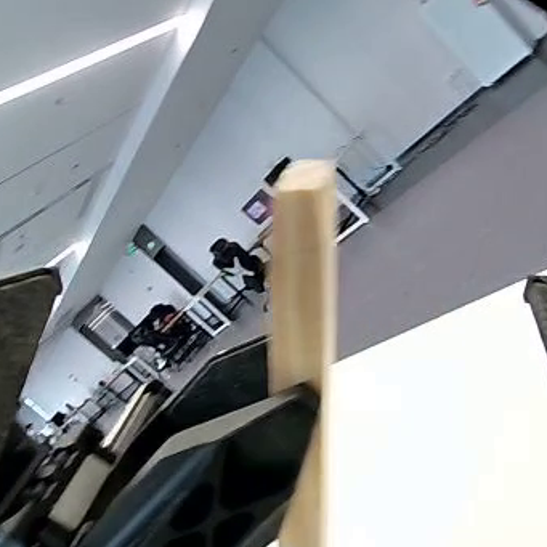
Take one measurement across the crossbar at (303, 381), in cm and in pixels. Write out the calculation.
Actual size ≈ 1.5 cm
Endpoints: (269, 381), (325, 382)
Size in the image = √((325 − 269)² + (382 − 381)²) = 56 px
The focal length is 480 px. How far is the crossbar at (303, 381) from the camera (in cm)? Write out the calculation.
Depth = focal length × actual size / size in the image = 480 × 1.5 / 56 = 12.9 cm
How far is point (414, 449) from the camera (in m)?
0.46
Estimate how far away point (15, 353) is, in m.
0.08
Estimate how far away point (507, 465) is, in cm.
35.7
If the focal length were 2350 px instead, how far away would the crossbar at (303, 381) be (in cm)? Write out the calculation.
Depth = focal length × actual size / size in the image = 2350 × 1.5 / 56 = 62.9 cm
